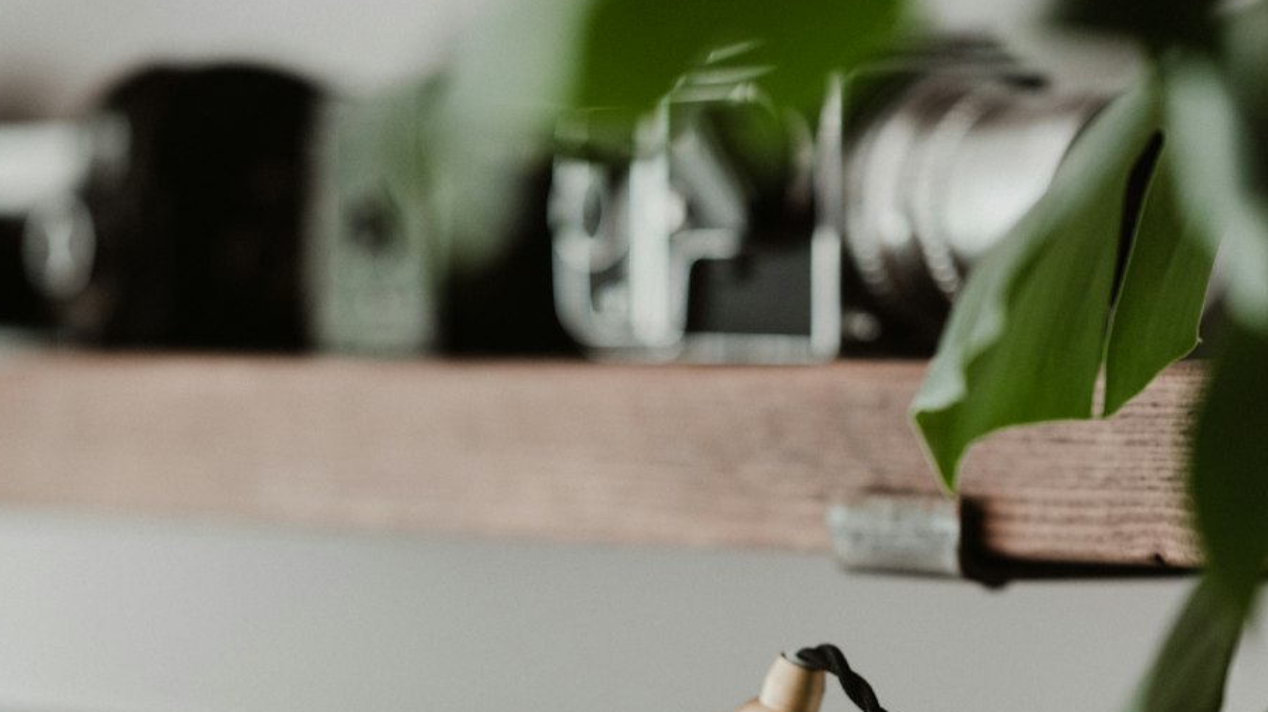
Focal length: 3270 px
<question>What is the real-world size of the vintage camera at [813, 203] at its longest? Tell me briefly.</question>
<answer>Roughly 18 cm.</answer>
<question>Tell me the width of the silver camera lens at [948, 180] in the real world. Tell me briefly.</question>
<answer>My estimate is 7 cm.</answer>
<question>Distance of the silver camera lens at [948, 180] from the lens? Tell me briefly.</question>
<answer>90 cm.</answer>
<question>How far back from the lens is the vintage camera at [813, 203]? Tell me briefly.</question>
<answer>Depth: 101 cm.</answer>
<question>Estimate depth: the green leaf at [1041, 299]. Tell me briefly.</question>
<answer>Roughly 66 cm from the viewpoint.</answer>
